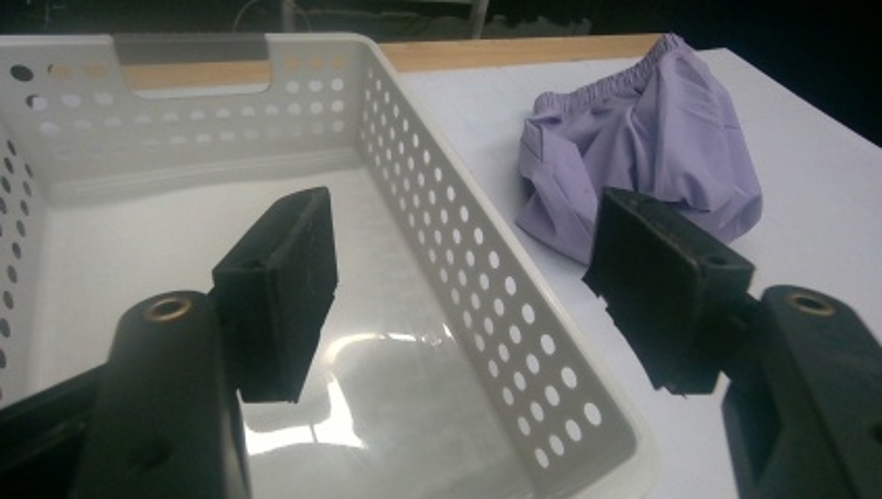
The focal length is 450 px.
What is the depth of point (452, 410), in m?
0.224
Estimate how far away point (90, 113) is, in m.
0.251
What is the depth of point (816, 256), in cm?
36.9
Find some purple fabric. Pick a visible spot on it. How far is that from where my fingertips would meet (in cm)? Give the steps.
Where the fingertips would meet: at (461, 230), depth: about 10.8 cm
Purple fabric: at (637, 134), depth: about 29.1 cm
Forward = object depth - fingertip depth = 29.1 - 10.8 = 18.3 cm
Right of the fingertips: about 12.2 cm
Down from the fingertips: about -7.0 cm
Distance = sqrt(forward^2 + right^2 + down^2) = sqrt(18.3^2 + 12.2^2 + (-7.0)^2) = 23.1 cm
